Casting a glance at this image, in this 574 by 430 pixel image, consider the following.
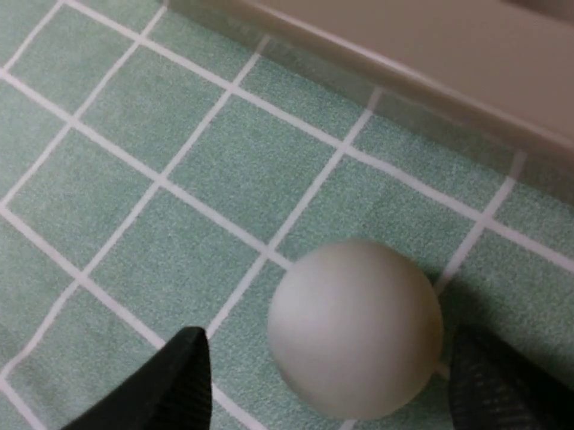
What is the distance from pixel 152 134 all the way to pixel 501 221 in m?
0.118

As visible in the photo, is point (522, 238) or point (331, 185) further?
point (331, 185)

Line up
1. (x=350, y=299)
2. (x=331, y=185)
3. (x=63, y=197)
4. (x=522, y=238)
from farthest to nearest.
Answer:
1. (x=63, y=197)
2. (x=331, y=185)
3. (x=522, y=238)
4. (x=350, y=299)

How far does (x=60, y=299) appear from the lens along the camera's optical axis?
0.579 feet

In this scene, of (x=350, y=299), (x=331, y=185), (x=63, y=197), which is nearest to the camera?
(x=350, y=299)

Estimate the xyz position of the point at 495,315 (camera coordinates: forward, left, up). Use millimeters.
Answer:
(134, -52, -25)

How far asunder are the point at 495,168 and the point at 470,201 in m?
0.011

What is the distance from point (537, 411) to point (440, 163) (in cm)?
8.7

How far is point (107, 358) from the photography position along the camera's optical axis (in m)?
0.163

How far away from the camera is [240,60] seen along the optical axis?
19.1cm

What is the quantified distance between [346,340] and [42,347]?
11.1cm

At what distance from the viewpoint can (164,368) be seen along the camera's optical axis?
0.095m

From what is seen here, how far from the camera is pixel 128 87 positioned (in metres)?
0.203

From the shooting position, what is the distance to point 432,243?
5.72 inches

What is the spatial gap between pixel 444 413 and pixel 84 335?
0.108 m

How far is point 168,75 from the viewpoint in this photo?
0.654 feet

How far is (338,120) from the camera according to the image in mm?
169

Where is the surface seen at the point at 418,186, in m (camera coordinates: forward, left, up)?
(0.153, -0.037, 0.008)

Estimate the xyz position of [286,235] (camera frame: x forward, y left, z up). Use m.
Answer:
(0.160, 0.000, -0.006)

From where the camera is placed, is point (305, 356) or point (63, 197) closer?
point (305, 356)

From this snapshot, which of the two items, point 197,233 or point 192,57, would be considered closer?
point 197,233

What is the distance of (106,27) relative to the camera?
219mm

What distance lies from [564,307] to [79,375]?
0.136 metres
